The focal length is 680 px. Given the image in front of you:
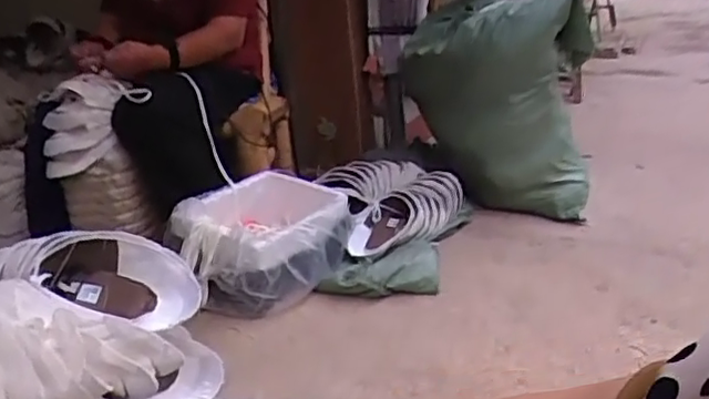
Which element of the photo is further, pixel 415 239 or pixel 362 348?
pixel 415 239

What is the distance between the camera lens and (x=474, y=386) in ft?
3.96

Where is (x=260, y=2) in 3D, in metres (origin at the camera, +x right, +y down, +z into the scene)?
(-0.262, -0.551, 1.905)

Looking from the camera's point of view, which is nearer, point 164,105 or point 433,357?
point 433,357

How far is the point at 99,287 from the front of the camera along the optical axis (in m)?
0.90

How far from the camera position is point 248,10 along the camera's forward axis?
1914mm

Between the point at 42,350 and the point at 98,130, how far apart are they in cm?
83.1

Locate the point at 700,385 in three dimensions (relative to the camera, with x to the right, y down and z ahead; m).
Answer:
(0.141, 0.076, 0.278)

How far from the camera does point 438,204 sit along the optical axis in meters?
1.75

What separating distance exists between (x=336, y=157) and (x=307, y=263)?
89.8 centimetres

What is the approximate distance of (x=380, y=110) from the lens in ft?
7.68

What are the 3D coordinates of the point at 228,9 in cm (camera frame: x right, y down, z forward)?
(-34.9, -52.7, 188.7)

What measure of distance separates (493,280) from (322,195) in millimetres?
457

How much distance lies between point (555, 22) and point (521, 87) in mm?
203

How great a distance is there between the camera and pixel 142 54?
4.832ft

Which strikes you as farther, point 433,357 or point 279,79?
point 279,79

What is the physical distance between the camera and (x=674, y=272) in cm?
160.6

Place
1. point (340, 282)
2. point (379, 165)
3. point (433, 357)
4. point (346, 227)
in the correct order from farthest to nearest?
point (379, 165)
point (346, 227)
point (340, 282)
point (433, 357)

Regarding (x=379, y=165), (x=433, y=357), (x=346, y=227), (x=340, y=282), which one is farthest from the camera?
(x=379, y=165)

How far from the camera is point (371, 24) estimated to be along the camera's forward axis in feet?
6.97

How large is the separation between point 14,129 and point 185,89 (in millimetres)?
646

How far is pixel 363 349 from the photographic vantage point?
1319 mm

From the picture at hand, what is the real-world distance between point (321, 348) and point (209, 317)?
236 mm
